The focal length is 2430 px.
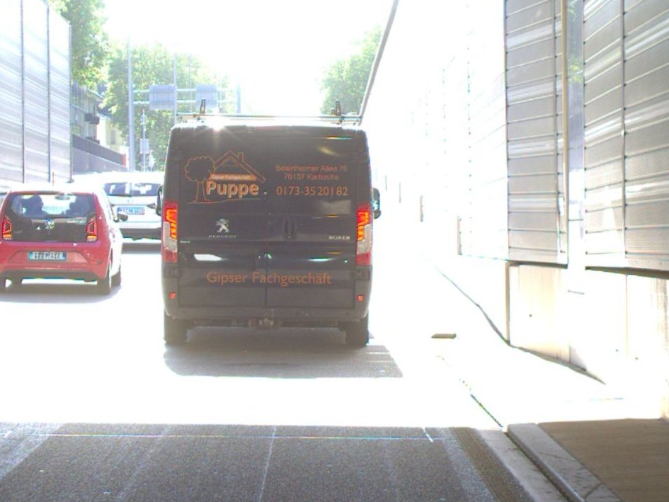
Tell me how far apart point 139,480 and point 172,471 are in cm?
40

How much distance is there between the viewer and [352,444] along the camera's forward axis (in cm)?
1522

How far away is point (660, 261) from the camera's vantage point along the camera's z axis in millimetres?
16480

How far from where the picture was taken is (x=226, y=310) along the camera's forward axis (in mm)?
22525

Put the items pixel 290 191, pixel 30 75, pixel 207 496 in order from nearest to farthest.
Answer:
pixel 207 496, pixel 290 191, pixel 30 75

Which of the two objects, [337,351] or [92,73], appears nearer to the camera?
[337,351]

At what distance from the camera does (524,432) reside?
15.9m

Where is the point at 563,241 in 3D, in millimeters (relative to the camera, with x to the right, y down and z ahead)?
(2057, -90, 21908)

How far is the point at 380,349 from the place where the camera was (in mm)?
23391

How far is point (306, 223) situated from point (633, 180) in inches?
210

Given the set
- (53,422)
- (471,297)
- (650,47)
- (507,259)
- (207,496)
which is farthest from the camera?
(471,297)

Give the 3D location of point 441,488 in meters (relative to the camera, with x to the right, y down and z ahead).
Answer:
(0.56, 1.24, 12.84)

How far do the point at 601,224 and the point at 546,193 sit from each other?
112 inches

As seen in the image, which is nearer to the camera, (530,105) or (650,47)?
(650,47)

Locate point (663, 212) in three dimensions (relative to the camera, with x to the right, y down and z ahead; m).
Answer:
(2.22, -0.26, 16.42)

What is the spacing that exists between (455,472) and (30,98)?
37.9m

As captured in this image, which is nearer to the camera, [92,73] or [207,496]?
[207,496]

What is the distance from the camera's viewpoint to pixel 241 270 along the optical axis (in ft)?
73.5

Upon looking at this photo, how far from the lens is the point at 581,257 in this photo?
21.1 m

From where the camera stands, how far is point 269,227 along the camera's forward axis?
887 inches

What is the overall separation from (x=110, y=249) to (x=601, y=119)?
1324 cm

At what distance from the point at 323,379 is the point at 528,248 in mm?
4014

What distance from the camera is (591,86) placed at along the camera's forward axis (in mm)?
20808
